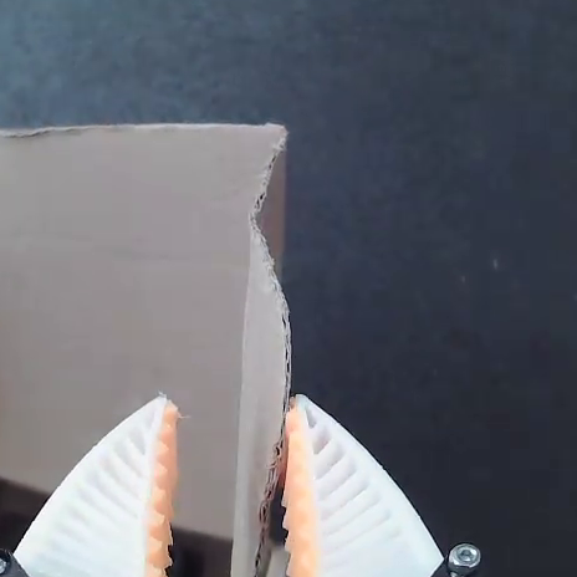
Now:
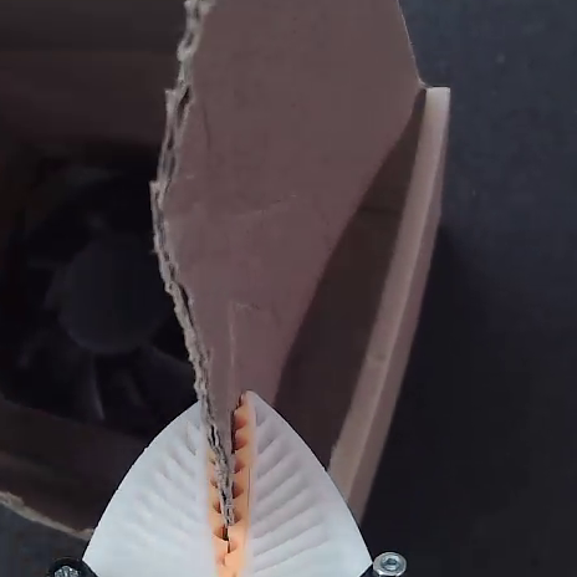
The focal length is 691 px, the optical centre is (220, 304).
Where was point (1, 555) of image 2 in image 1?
out of view
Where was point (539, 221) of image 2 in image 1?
hidden
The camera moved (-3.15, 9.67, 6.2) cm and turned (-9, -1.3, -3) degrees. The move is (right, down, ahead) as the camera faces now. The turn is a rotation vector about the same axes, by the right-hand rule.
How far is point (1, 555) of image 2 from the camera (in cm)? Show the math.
Match in image 1: out of view, so can't triangulate
Estimated depth ≈ 24.2 cm
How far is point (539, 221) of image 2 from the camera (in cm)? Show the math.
Match in image 1: hidden, so can't triangulate
Estimated depth ≈ 22.5 cm
